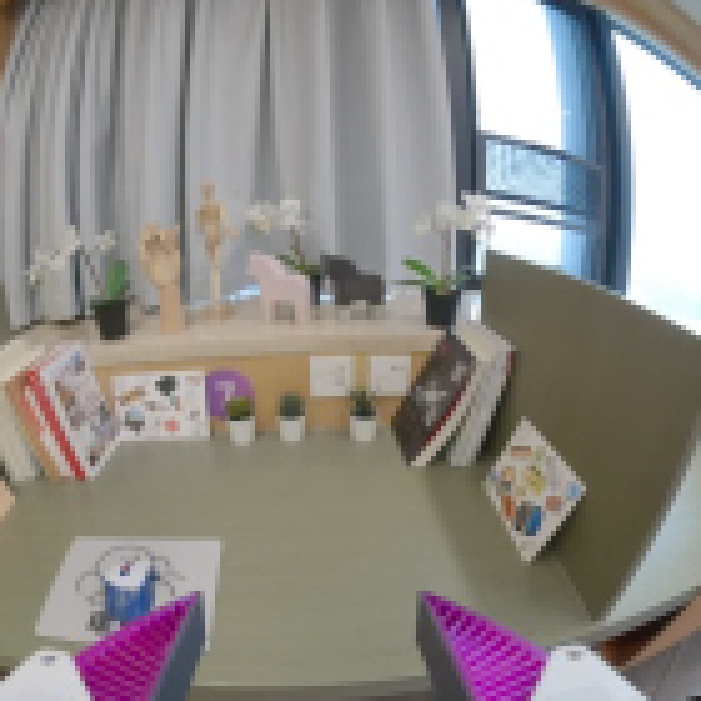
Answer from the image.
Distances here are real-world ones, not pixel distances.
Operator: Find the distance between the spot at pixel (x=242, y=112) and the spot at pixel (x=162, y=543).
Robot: 109.8 centimetres
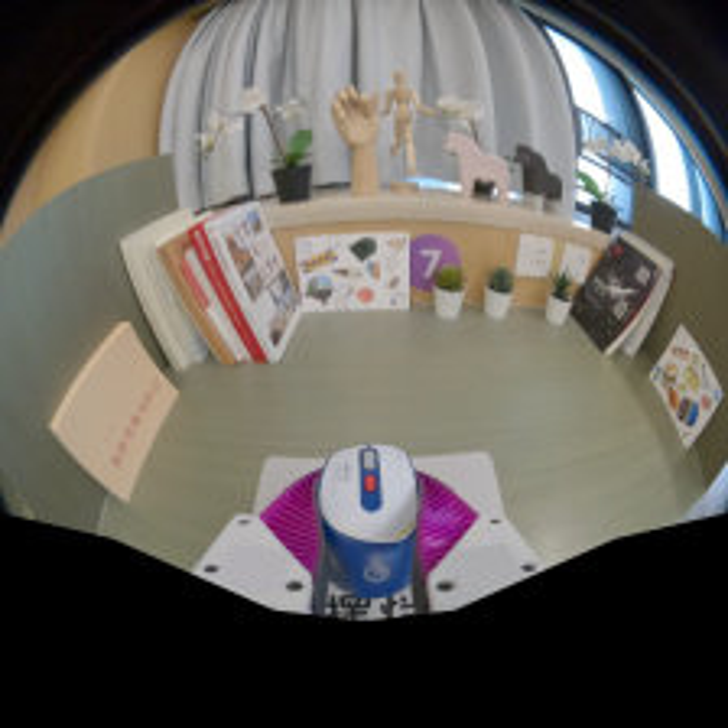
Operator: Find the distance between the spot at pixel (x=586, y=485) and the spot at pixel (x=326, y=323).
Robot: 49.5 centimetres
